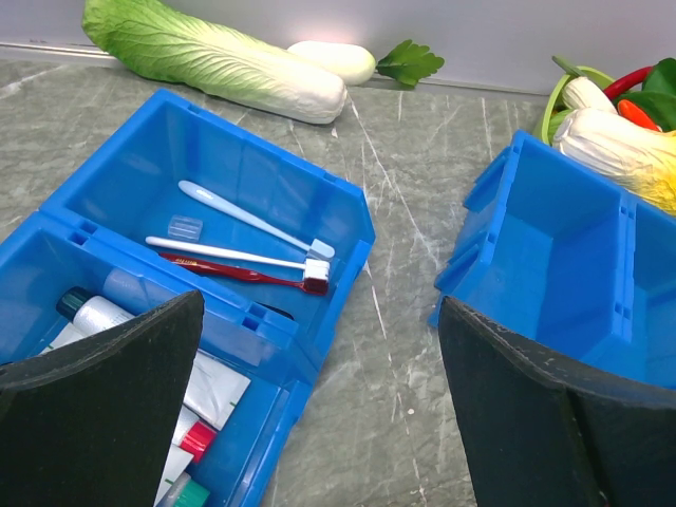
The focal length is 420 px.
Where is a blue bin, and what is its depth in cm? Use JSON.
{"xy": [82, 238], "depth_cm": 29.1}
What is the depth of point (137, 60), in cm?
47.4
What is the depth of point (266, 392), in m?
0.378
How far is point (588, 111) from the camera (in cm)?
48.0
